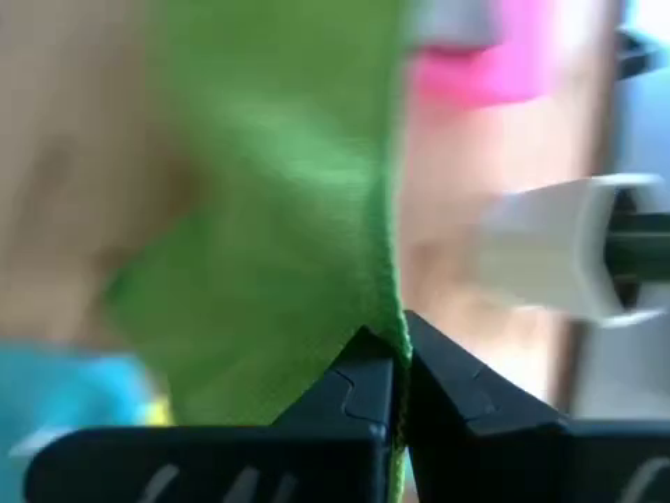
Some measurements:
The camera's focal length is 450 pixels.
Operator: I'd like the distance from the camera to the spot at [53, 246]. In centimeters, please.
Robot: around 29.7 cm
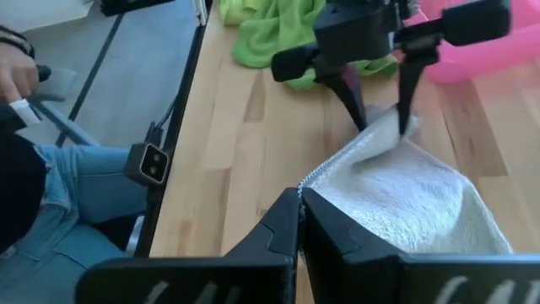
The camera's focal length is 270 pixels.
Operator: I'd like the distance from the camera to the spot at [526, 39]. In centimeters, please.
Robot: around 29.6 cm
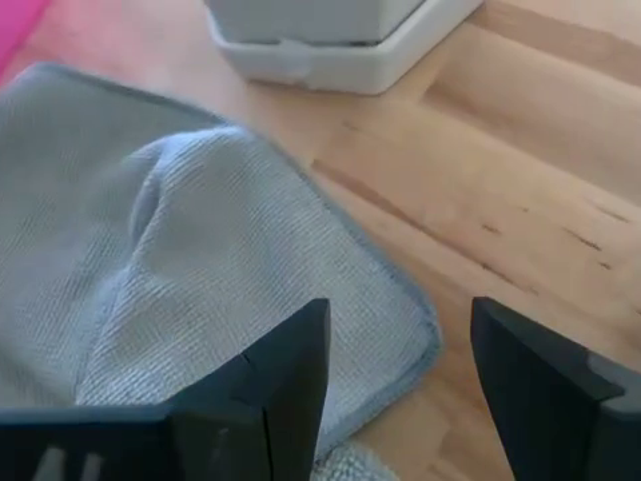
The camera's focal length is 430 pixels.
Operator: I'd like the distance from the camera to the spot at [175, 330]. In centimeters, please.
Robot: around 15.4 cm
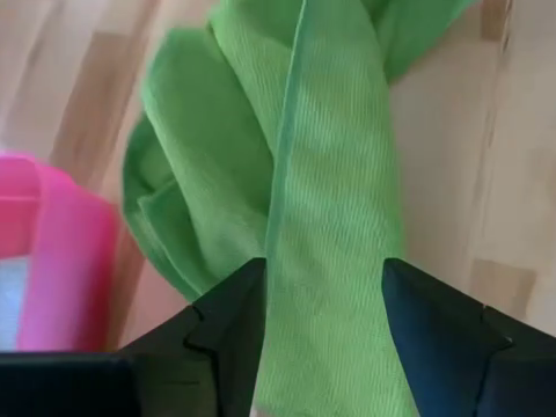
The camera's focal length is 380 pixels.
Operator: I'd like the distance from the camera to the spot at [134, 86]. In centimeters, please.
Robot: around 25.3 cm
